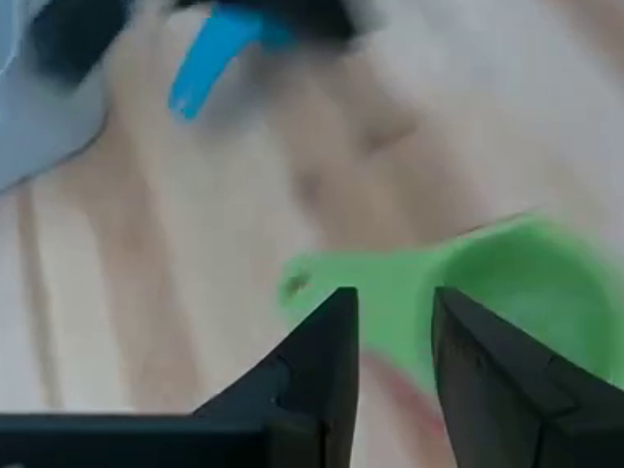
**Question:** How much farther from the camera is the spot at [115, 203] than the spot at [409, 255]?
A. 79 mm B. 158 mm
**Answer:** B

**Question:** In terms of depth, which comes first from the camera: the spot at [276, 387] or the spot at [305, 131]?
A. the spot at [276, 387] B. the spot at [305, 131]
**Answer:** A

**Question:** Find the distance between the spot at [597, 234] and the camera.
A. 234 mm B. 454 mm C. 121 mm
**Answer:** A

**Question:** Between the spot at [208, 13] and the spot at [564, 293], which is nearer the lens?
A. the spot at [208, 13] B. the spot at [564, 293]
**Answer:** B

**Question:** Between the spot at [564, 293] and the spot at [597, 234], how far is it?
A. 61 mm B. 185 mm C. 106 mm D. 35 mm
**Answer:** A

